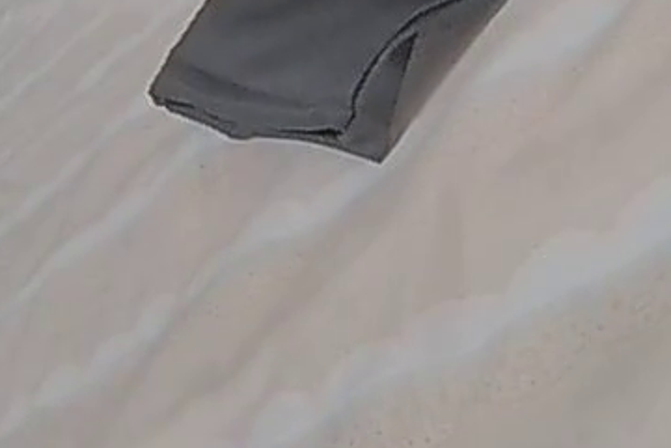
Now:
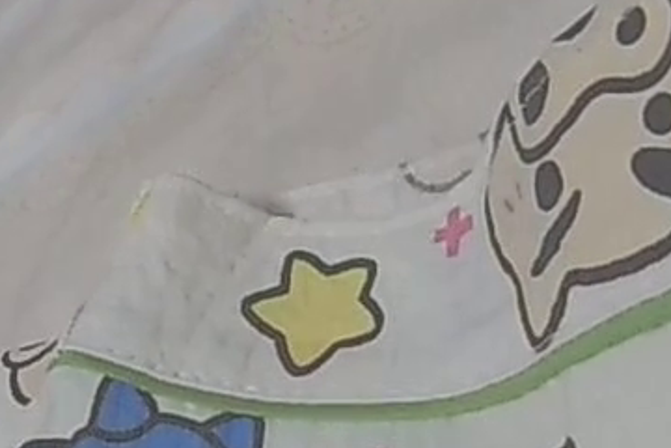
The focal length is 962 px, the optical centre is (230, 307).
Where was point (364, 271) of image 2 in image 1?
out of view
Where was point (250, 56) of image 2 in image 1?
out of view
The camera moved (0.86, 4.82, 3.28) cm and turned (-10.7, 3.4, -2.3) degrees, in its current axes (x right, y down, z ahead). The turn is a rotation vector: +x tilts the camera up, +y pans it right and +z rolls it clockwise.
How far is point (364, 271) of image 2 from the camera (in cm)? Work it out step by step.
Same point in image 1: out of view, so can't triangulate
Depth by eye ≈ 15.6 cm
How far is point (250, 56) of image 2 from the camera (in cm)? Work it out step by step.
Same point in image 1: out of view, so can't triangulate
Depth by eye ≈ 20.4 cm
